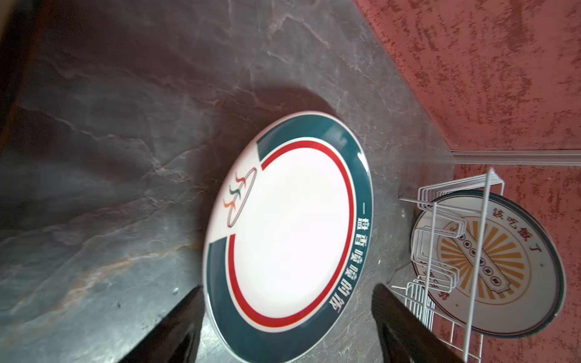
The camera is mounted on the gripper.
Give the depth of the orange sunburst located at column 484, row 267 relative to the camera. Give it in m.
Answer: It's about 0.317 m away.
What depth does the camera see the surface at column 219, row 319 at, in m?
Answer: About 0.124 m from the camera.
Is the surface at column 346, row 24 more than 0.39 m from where the picture was taken? Write 1 for yes and 0 for no.
Answer: 0
Of the surface at column 351, row 230 and the surface at column 147, row 164, which sits deeper in the scene?
Answer: The farther one is the surface at column 351, row 230.
